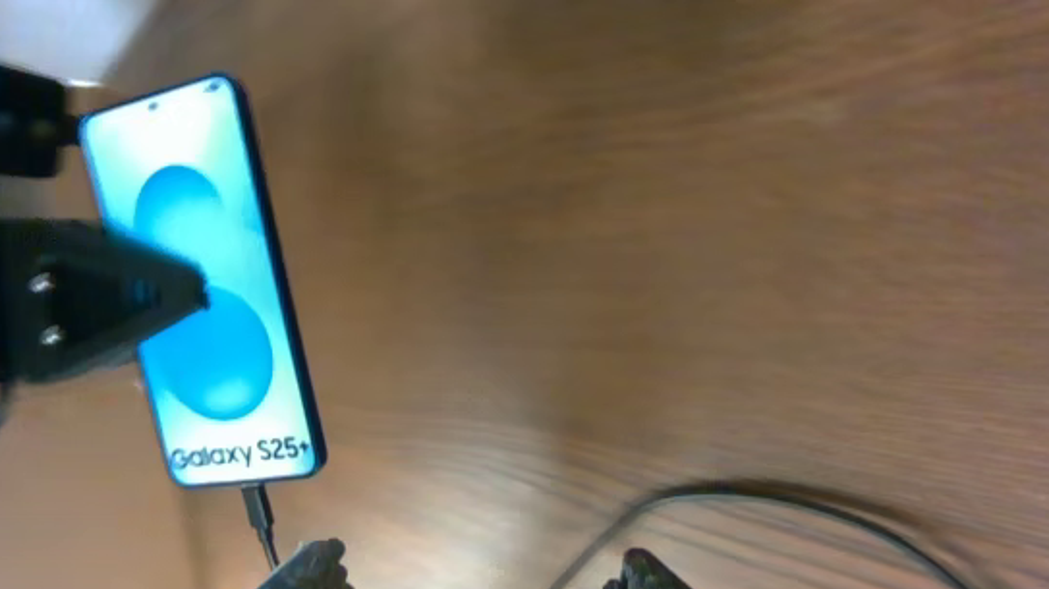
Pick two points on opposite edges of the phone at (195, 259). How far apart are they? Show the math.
Actual size ~ 15.8 cm
Opposite edges: (157, 94), (246, 481)
Size in pixels = sqrt((246 - 157)**2 + (481 - 94)**2) = 397 px
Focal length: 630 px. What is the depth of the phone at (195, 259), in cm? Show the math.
Depth = focal length * actual size / size in pixels = 630 * 15.8 / 397 = 25.1 cm
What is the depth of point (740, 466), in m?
0.249
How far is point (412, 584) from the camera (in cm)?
46.3
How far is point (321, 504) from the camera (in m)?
0.563
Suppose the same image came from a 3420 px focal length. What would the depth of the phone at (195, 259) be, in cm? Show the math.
Depth = focal length * actual size / size in pixels = 3420 * 15.8 / 397 = 136.1 cm
